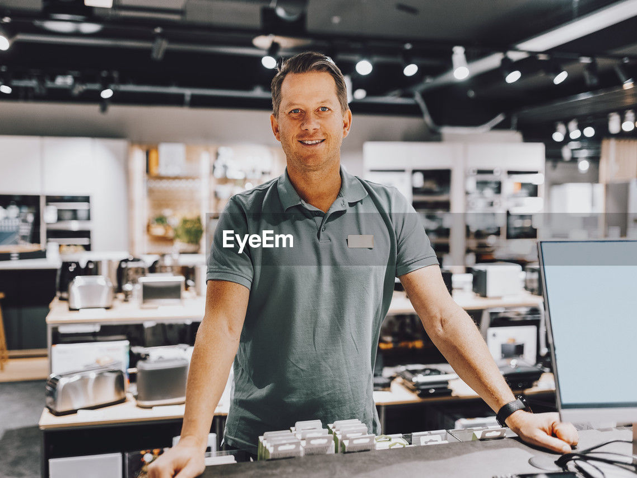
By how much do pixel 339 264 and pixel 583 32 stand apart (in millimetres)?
5478

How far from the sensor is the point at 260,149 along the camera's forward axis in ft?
26.3

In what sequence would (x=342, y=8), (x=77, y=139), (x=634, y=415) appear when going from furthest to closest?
1. (x=77, y=139)
2. (x=342, y=8)
3. (x=634, y=415)

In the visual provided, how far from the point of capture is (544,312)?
971 mm

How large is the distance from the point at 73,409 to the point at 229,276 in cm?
182

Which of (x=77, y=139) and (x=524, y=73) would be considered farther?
(x=77, y=139)

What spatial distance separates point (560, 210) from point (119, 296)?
22.7ft

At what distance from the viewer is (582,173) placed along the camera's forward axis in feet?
26.0

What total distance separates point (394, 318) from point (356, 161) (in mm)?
5351

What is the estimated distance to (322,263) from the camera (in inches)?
53.9

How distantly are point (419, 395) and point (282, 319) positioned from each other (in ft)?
6.42

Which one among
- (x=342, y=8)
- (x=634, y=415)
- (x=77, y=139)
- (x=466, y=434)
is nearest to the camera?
(x=634, y=415)

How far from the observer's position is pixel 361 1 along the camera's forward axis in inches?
200

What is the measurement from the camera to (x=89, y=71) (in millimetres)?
6195

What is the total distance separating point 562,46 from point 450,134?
2.70m

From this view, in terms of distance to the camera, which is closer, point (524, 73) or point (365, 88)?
point (524, 73)

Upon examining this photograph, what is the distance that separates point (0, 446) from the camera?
12.3 ft

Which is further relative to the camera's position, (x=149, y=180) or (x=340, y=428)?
(x=149, y=180)

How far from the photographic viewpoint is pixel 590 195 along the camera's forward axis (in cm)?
790

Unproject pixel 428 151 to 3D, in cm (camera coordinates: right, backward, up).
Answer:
(166, -785, 131)

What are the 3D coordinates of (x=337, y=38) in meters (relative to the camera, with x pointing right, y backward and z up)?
(0.18, -4.82, 1.85)

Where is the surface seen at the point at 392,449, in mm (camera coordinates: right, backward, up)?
(148, -1045, -420)

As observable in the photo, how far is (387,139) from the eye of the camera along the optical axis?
8.82 metres
